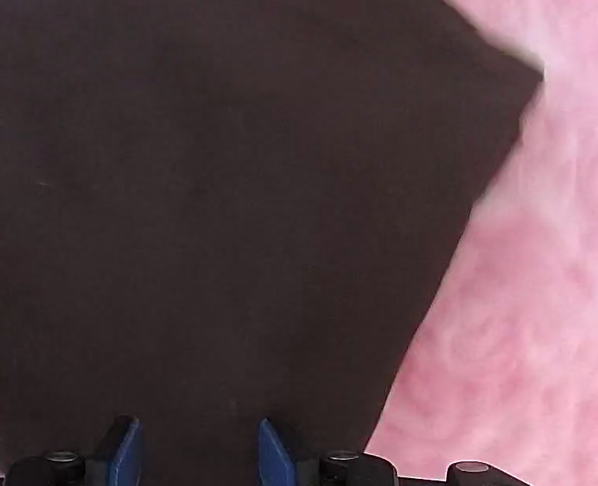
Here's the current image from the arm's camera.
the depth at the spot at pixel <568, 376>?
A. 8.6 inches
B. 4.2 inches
A
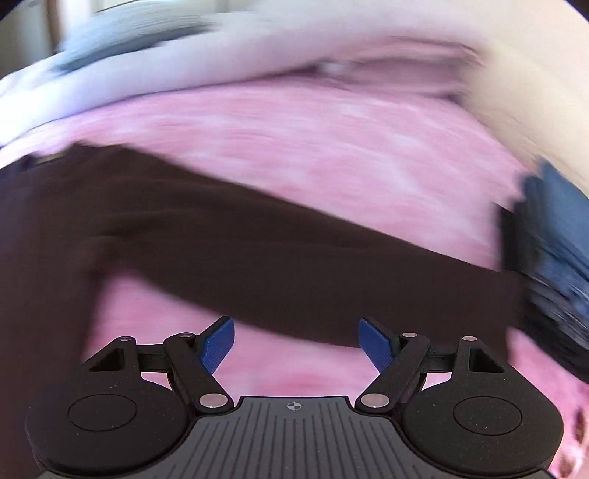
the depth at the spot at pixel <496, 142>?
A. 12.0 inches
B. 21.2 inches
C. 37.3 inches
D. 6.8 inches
B
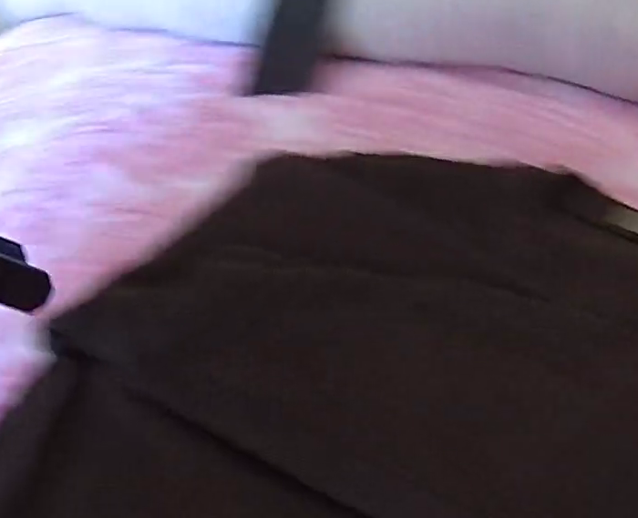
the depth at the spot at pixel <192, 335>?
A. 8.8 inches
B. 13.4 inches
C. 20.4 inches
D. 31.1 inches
B
